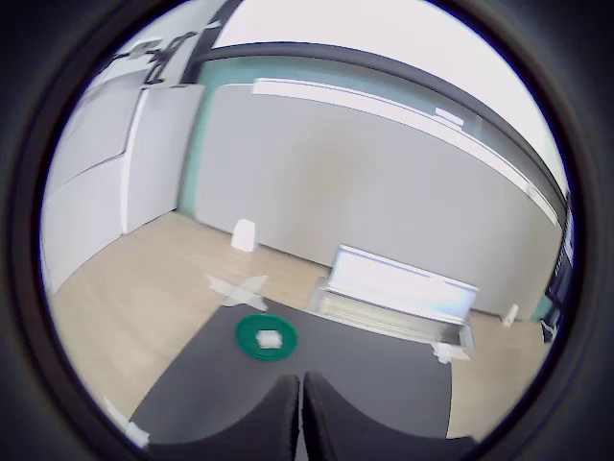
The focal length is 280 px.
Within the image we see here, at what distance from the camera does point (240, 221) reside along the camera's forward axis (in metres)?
0.532

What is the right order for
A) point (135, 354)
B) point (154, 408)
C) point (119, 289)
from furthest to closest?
point (119, 289)
point (135, 354)
point (154, 408)

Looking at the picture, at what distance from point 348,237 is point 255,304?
0.199 metres

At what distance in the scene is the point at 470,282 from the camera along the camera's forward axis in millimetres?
438

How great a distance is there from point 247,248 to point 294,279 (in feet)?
0.393

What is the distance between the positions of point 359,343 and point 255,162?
1.175 feet

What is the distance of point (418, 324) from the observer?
454mm

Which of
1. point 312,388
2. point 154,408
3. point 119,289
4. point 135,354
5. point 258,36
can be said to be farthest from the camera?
point 258,36

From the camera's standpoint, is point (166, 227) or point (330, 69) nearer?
point (330, 69)

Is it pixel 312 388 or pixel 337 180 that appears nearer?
pixel 312 388

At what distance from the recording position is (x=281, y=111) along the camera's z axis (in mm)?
428

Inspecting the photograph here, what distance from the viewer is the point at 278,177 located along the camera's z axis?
47.7 cm

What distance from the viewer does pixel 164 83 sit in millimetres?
390

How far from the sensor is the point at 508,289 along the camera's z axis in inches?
16.11

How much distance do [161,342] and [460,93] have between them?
60.9 centimetres

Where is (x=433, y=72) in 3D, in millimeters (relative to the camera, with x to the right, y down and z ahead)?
(219, -294, 319)

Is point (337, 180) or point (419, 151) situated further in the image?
point (337, 180)

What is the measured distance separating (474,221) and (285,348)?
1.236ft

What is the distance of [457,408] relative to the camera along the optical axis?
230mm

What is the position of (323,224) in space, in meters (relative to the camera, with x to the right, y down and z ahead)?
(0.025, -0.024, 0.487)

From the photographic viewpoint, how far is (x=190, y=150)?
1.828ft

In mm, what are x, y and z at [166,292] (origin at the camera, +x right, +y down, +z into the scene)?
(-231, 88, 370)

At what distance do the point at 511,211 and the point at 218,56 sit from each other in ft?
2.295
